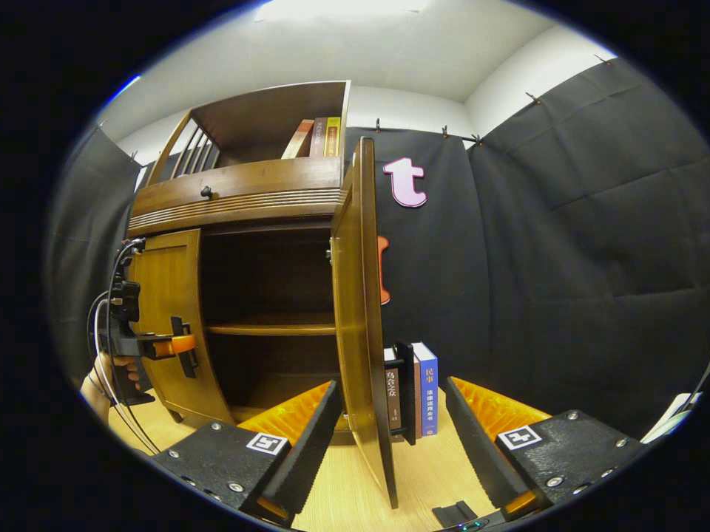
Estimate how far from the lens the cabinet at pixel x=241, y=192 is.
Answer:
43.1 centimeters
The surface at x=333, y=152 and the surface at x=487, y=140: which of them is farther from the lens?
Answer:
the surface at x=487, y=140
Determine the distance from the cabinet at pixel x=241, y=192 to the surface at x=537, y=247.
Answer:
98.7 centimeters
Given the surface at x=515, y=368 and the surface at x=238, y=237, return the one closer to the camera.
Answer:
the surface at x=238, y=237
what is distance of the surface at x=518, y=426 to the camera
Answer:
6.2 centimeters
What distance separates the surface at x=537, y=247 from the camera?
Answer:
72.2 centimeters
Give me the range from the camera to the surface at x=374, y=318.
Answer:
14.7 centimeters
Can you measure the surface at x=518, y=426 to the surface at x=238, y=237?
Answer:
59.4 centimeters
